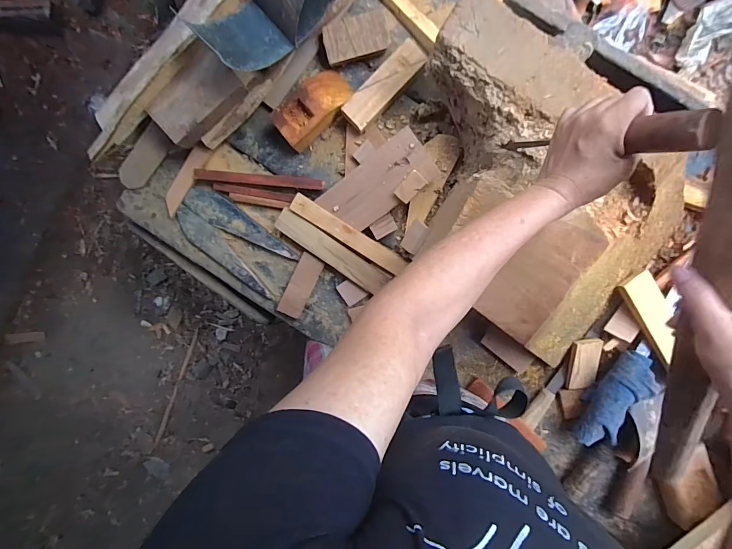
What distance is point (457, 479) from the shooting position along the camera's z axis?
0.210m

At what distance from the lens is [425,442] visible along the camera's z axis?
23.9cm

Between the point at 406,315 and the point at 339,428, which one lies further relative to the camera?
the point at 406,315

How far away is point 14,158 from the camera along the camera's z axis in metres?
1.189

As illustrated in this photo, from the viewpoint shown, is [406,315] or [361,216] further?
[361,216]

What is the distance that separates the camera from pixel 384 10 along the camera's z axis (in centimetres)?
62.1

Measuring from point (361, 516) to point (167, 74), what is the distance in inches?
24.93

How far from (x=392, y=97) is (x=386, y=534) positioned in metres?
0.594

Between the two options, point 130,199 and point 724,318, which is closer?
point 724,318

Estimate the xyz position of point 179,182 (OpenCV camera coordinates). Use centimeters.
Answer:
(-32.4, -16.0, 65.6)

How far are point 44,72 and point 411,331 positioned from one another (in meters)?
1.467

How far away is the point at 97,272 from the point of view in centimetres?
126.4

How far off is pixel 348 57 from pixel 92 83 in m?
0.983

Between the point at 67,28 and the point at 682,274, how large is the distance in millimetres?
1550

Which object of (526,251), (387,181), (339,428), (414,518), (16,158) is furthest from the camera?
(16,158)

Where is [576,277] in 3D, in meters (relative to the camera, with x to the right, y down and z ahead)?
(0.274, 0.004, 0.490)

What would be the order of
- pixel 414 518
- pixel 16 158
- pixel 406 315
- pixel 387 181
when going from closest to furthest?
pixel 414 518 → pixel 406 315 → pixel 387 181 → pixel 16 158

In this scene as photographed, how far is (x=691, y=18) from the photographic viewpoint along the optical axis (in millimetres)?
1044

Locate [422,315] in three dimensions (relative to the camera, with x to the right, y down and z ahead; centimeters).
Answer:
(4.7, 3.5, 31.8)

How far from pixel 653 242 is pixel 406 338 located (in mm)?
510

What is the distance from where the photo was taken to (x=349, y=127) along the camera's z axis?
2.038ft

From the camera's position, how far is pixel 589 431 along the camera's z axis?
610 mm

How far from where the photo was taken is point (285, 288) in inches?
26.34
